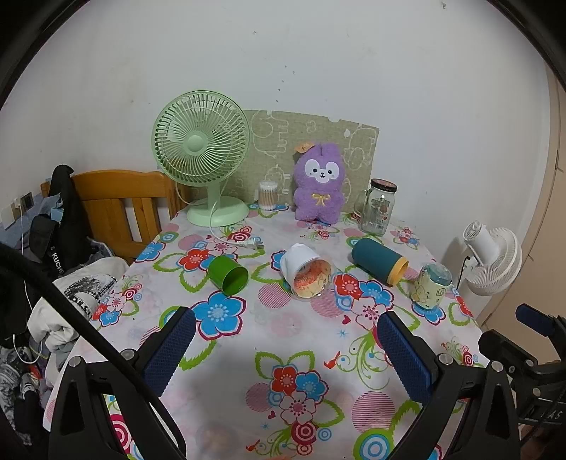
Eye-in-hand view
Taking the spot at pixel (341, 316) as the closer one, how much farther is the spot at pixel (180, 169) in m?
The distance from the camera to the spot at pixel (180, 169) exceeds that to the spot at pixel (341, 316) by 0.087m.
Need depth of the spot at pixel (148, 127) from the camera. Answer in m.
From where the picture was taken, the spot at pixel (148, 127) is about 0.524m away.
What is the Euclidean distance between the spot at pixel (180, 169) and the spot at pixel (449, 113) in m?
The spot at pixel (180, 169) and the spot at pixel (449, 113) sit about 0.832m from each other.
